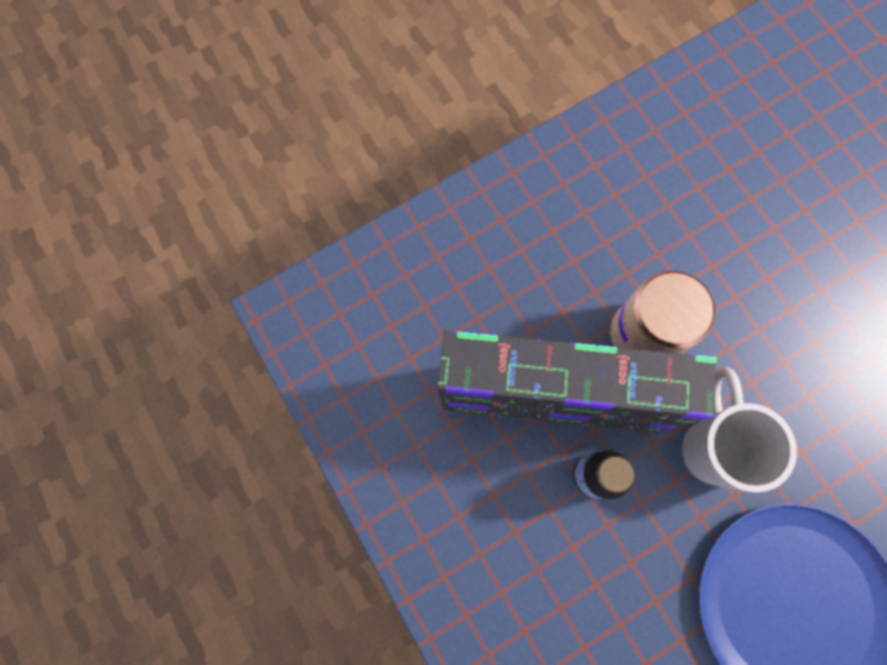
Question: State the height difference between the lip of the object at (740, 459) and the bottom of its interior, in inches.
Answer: About 3.4 inches.

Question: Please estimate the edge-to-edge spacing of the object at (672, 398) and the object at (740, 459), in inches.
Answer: About 0.9 inches.

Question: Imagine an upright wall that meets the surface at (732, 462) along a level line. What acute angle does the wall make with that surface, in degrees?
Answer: About 89 degrees.

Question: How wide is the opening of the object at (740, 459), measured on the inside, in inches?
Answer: About 2.7 inches.

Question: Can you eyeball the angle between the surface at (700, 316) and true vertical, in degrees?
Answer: About 90 degrees.

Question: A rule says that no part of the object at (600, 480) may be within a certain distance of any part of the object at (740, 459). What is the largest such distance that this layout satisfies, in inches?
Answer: About 2.6 inches.

